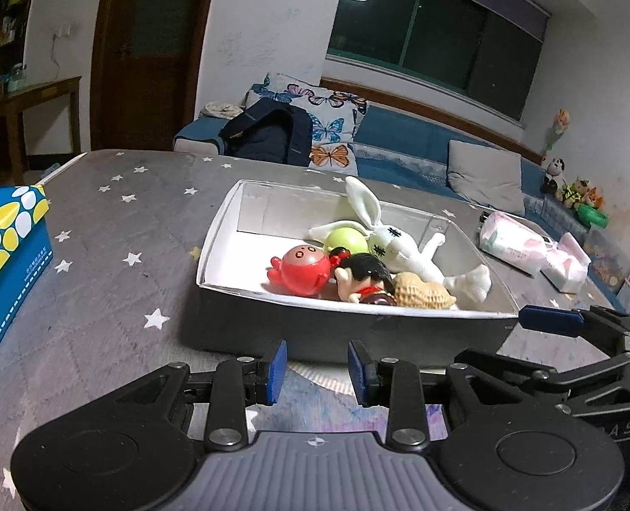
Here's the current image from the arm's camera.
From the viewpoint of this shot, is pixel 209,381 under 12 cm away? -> Yes.
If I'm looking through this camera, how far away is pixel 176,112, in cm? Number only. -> 199.5
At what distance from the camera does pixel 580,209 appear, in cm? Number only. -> 162.2
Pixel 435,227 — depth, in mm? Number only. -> 396
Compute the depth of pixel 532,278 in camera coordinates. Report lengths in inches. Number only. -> 18.3
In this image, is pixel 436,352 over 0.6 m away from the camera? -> No.
